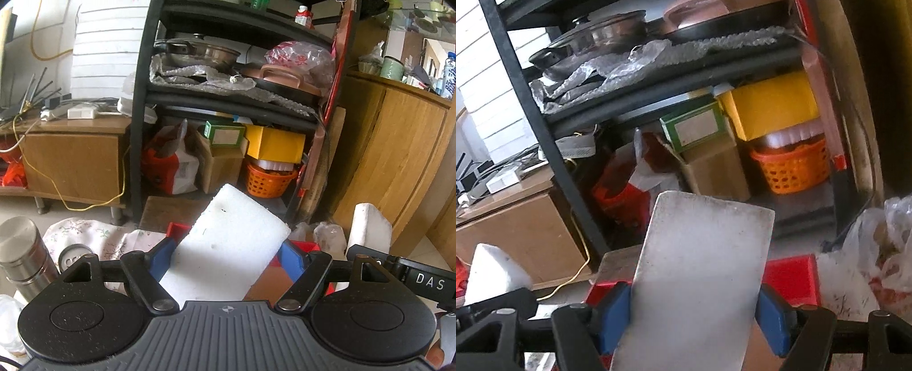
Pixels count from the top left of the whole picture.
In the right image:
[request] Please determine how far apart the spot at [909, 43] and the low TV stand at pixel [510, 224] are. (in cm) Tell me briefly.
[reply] It's about 102.9 centimetres.
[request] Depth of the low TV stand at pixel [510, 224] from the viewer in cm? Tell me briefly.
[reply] Its depth is about 75.2 centimetres.
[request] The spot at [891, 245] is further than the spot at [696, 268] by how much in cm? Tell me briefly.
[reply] by 42.2 centimetres
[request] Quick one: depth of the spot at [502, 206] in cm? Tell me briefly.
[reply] Depth: 74.6 centimetres.
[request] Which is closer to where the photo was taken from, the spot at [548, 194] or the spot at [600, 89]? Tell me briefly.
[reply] The nearer one is the spot at [600, 89].
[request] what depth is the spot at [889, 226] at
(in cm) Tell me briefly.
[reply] About 56.4 centimetres from the camera.
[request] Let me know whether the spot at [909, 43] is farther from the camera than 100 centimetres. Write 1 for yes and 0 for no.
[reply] 0
